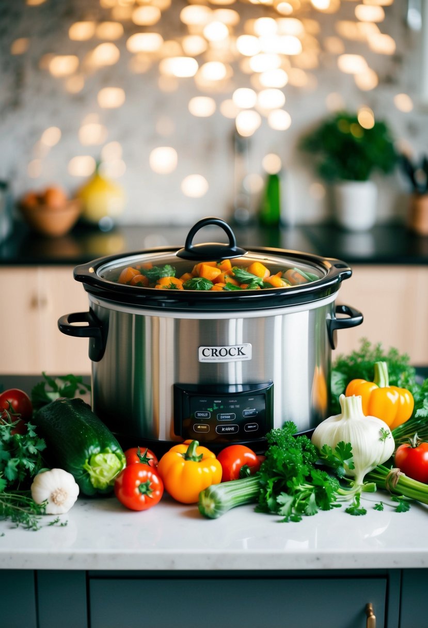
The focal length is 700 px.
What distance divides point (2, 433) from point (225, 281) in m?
0.43

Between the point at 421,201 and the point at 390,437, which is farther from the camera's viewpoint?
the point at 421,201

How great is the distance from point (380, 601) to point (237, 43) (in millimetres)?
2622

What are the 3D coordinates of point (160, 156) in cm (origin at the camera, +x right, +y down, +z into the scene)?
(-24, -72, 320)

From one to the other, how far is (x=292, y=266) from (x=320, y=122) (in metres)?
2.07

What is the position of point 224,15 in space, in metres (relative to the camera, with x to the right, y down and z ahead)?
(0.04, -1.29, 3.03)

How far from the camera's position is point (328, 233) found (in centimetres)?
312

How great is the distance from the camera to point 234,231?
3076 millimetres

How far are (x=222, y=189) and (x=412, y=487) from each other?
237 centimetres

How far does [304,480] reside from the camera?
40.9 inches

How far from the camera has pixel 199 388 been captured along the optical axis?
112cm

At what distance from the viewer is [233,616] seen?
1.01 meters

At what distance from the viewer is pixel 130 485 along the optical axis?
1020 mm

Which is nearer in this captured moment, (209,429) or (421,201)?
(209,429)

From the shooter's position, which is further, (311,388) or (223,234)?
(223,234)

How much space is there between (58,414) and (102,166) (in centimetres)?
227

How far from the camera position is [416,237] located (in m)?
3.04

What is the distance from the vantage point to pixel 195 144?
3.20 meters

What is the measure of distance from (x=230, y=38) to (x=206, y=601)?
2627 millimetres

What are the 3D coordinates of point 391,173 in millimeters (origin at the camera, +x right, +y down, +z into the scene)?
(836, -660, 3289)

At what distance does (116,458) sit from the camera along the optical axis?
3.48 ft
